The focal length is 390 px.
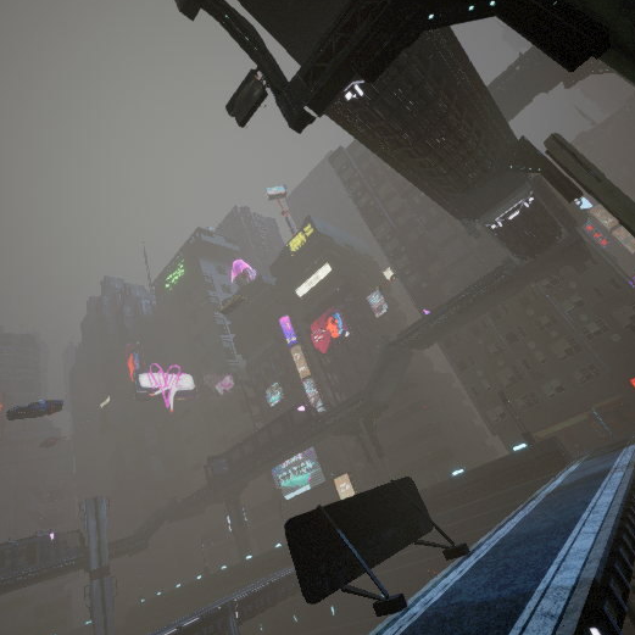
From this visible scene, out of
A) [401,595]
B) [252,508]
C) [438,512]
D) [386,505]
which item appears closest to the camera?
[401,595]

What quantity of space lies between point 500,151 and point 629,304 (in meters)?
24.5

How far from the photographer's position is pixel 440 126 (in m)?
18.5

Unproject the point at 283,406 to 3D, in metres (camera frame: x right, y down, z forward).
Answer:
(-5.86, 14.41, 64.70)

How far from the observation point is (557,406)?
3976 centimetres

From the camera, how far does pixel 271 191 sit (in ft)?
235

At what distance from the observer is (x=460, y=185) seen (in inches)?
922

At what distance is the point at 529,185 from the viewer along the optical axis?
29384 mm

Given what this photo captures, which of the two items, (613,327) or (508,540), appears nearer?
(508,540)

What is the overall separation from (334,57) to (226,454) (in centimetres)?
5354

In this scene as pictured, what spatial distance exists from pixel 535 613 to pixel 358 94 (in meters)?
17.4

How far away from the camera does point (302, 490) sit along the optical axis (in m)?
58.6

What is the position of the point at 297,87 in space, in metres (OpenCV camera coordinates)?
(-0.64, -7.24, 11.79)

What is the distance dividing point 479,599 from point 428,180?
68.4 feet

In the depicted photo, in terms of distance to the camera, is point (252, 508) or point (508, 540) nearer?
point (508, 540)

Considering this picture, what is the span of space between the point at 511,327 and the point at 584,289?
7503 millimetres

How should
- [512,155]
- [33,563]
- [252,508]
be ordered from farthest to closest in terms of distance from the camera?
[252,508]
[33,563]
[512,155]

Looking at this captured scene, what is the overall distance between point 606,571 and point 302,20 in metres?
20.3

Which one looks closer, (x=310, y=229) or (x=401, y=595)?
(x=401, y=595)

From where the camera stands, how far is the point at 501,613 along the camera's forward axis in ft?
25.7

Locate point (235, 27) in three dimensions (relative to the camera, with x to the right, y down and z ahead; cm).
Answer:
(-295, -1040, 1319)

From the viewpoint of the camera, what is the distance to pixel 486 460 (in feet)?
180

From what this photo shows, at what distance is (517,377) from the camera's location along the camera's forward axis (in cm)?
4368
